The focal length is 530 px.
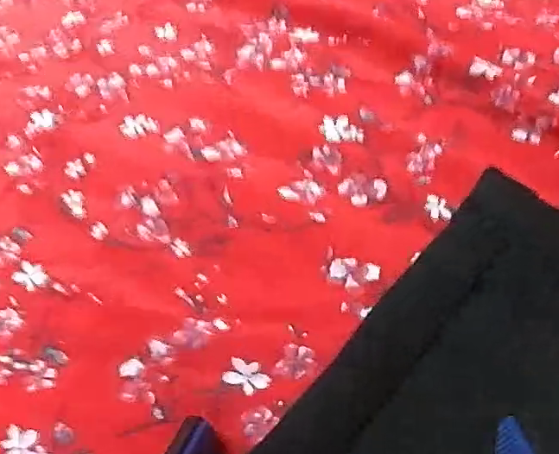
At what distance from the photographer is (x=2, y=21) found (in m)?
0.23

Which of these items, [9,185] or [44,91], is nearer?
[9,185]

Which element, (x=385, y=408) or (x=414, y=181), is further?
(x=414, y=181)

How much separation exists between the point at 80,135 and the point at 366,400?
125 millimetres

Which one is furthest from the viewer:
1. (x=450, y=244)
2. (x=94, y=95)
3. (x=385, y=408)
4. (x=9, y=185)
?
(x=94, y=95)

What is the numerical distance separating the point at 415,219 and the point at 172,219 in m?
0.07

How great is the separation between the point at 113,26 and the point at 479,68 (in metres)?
0.15

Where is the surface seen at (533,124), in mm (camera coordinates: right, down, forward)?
(82, -36, 159)

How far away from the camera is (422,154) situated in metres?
0.16

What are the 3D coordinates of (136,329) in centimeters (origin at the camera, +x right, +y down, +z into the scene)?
(-3.6, 2.5, 12.9)

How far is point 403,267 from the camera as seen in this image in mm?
135

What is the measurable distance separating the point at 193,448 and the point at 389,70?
13.7cm

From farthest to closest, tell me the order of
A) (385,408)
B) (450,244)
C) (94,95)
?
1. (94,95)
2. (450,244)
3. (385,408)

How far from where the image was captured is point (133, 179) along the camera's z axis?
15.7 centimetres

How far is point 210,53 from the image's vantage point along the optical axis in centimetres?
19.1

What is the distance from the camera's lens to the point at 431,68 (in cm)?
17.6

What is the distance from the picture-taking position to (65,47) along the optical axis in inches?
8.04

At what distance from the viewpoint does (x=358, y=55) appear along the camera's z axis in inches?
7.21

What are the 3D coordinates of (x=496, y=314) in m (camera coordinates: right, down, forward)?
(0.052, 0.021, 0.121)

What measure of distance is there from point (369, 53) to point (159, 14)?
9.3 centimetres

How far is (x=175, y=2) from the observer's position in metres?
0.22

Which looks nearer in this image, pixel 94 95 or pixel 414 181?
pixel 414 181
